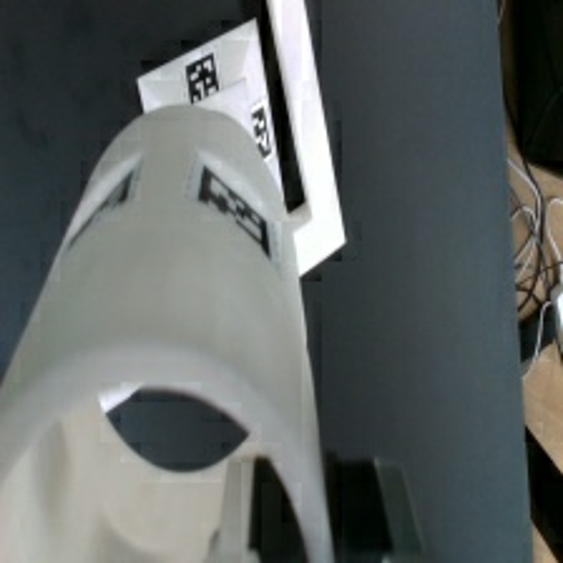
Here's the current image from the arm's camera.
(1) If I'm looking through this camera, how far away is the surface at (54,49) (cm)? Reply in plain English.
Solution: It's about 27.2 centimeters away.
(2) What's the distance from my viewpoint to the surface at (94,36) (cm)? Reply in plain English.
Solution: 27.4 centimeters, roughly.
(3) What's the camera depth reading for the surface at (139,69) (cm)? Reply in plain English.
Solution: It's about 28.2 centimeters away.
(4) Which one's nearer, the surface at (536,129) or the surface at (307,285)? Reply in plain English.
Solution: Should be the surface at (307,285).
(5) Can you tell how far the surface at (458,172) is from the camera (cm)? Reply in plain English.
Solution: It's roughly 33.1 centimeters from the lens.
